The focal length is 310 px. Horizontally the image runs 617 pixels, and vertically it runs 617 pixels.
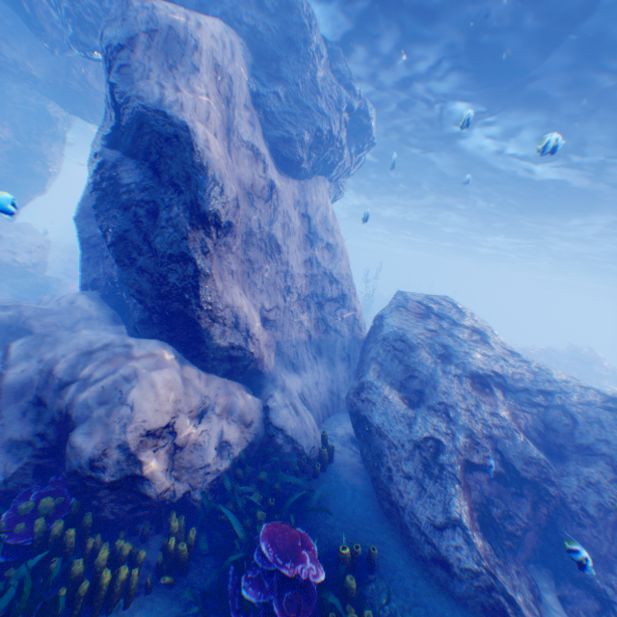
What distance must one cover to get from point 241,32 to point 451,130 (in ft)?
31.4

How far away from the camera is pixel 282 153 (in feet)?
29.8

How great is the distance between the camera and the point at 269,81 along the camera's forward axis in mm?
9016

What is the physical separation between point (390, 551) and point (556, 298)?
9090 cm

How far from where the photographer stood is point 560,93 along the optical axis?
986cm

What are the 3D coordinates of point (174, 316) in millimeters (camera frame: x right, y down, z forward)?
(-2550, 156, 5891)

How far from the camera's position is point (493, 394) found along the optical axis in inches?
297

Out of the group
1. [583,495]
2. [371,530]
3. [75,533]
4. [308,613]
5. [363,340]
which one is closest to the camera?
[308,613]

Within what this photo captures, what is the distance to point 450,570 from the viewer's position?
16.3 feet

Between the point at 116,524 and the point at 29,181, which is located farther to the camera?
the point at 29,181

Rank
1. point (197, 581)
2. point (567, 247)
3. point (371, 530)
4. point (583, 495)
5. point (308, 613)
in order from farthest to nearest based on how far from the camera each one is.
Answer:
point (567, 247), point (583, 495), point (371, 530), point (197, 581), point (308, 613)

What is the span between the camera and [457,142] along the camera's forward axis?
47.2ft

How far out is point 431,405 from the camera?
7051 millimetres

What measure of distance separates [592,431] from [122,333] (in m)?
11.2

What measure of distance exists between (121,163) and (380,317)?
24.4 feet

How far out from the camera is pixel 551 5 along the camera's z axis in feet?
23.7

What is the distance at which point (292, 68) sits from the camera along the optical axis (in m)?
9.02

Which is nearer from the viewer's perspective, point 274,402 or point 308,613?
point 308,613

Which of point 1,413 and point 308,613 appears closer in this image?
point 308,613

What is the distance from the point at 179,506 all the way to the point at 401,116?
15600 millimetres

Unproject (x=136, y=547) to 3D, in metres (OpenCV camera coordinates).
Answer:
(-2.54, 3.52, 4.55)

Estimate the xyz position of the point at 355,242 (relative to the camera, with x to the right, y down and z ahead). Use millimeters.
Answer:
(9918, -14008, 65438)

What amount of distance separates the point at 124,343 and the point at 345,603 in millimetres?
5274
